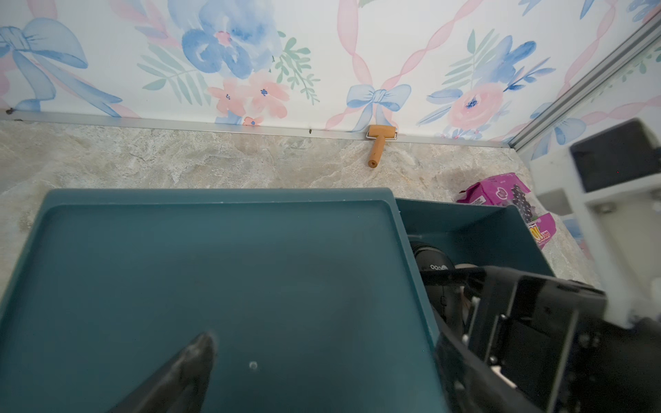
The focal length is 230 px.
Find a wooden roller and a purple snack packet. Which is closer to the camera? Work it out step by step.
Wooden roller: pixel (379, 132), depth ≈ 53.0 cm
Purple snack packet: pixel (501, 190), depth ≈ 45.8 cm
Comparison: 45.8 < 53.0
Closer to the camera: purple snack packet
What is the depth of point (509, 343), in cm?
11.0
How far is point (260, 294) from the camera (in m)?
0.12
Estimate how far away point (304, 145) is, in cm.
47.3
